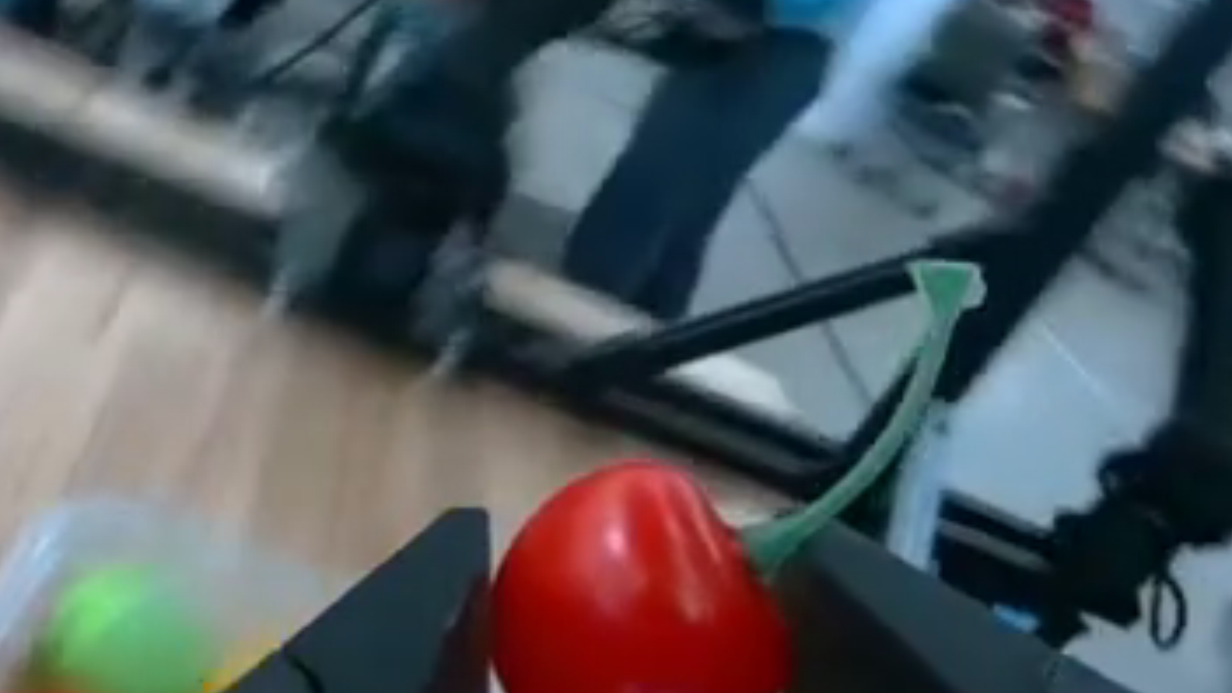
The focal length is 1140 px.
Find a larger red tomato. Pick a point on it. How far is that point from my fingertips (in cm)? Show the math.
Where the fingertips would meet: at (653, 569), depth: about 11.0 cm
Larger red tomato: at (635, 617), depth: about 9.5 cm
Ahead = object depth - fingertip depth = 9.5 - 11.0 = -1.5 cm
Right of the fingertips: about -0.3 cm
Down from the fingertips: about 0.2 cm
Distance = sqrt(ahead^2 + right^2 + down^2) = sqrt((-1.5)^2 + (-0.3)^2 + 0.2^2) = 1.5 cm
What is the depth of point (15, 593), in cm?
33.8
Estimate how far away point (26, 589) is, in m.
0.34
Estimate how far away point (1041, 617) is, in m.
0.89
